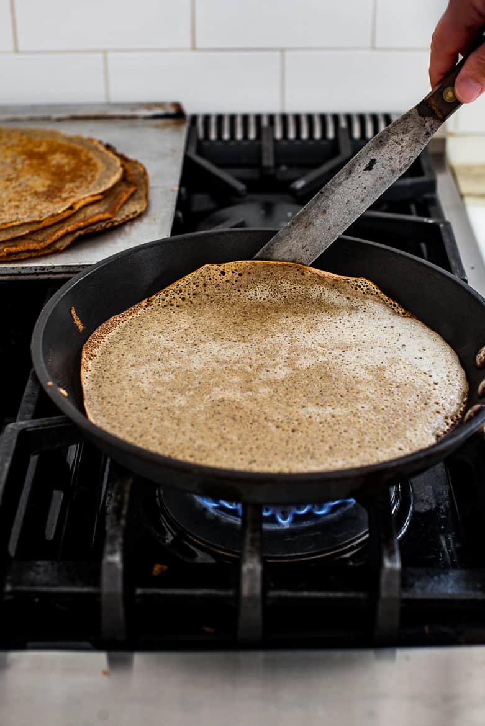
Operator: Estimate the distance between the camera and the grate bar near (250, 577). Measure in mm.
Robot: 602 mm
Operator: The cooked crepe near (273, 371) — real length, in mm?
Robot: 241 mm
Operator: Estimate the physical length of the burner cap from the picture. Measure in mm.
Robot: 148 mm
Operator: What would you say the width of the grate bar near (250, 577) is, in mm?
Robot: 12 mm
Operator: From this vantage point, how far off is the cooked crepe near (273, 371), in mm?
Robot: 713 mm
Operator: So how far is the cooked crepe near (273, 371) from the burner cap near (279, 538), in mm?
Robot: 106 mm
